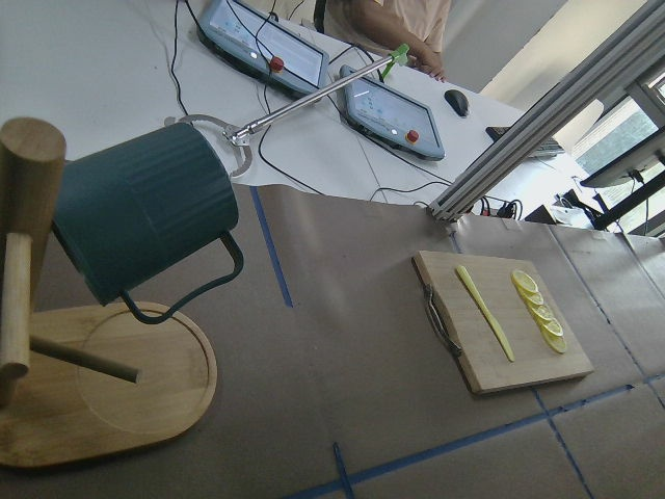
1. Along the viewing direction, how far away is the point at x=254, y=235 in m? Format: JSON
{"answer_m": 0.636}
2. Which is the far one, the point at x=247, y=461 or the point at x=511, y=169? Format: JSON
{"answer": "point at x=511, y=169"}
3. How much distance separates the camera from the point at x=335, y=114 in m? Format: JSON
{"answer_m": 1.132}
